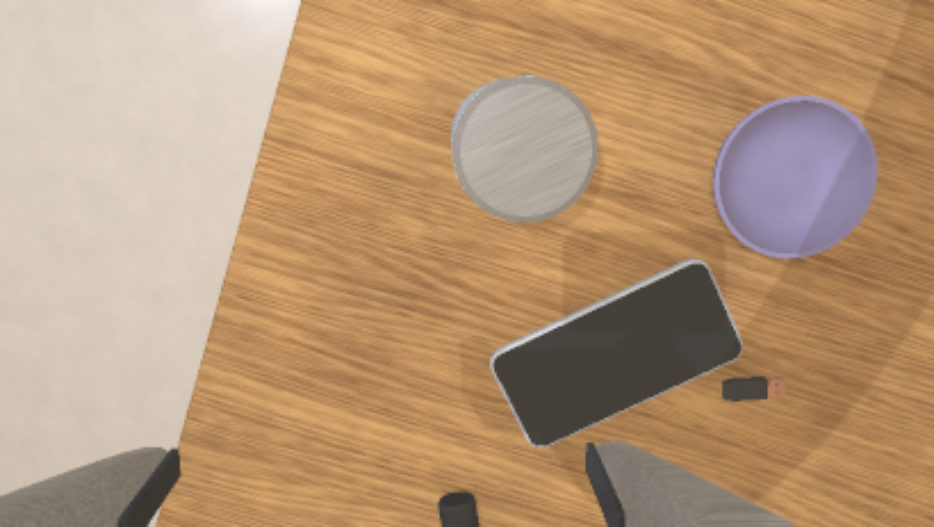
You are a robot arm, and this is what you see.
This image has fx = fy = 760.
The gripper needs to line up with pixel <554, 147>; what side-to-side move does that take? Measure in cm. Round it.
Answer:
7 centimetres to the right
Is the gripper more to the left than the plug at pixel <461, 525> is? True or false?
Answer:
true
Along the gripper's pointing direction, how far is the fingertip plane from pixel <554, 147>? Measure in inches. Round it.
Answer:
about 10 inches
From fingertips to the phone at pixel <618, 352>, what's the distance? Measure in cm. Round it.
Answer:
about 40 centimetres
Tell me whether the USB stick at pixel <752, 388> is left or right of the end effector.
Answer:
right
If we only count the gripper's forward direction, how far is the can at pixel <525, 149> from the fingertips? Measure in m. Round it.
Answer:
about 0.26 metres
